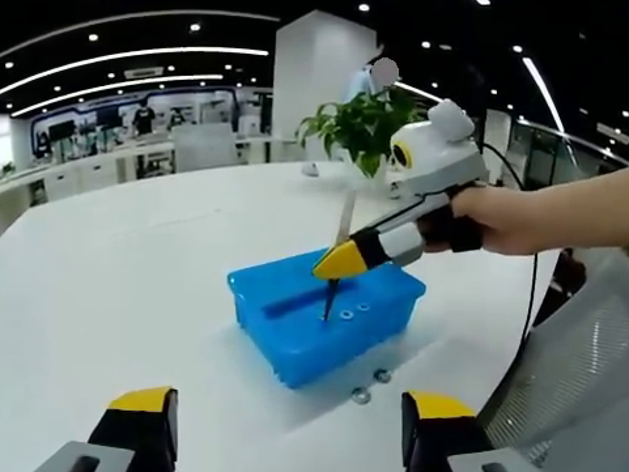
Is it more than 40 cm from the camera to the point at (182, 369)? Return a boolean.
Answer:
false
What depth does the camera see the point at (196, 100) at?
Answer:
428 cm
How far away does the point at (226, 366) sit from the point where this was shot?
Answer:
21 cm
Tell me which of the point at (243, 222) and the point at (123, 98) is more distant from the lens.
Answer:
the point at (123, 98)
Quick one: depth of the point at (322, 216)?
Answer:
60 cm
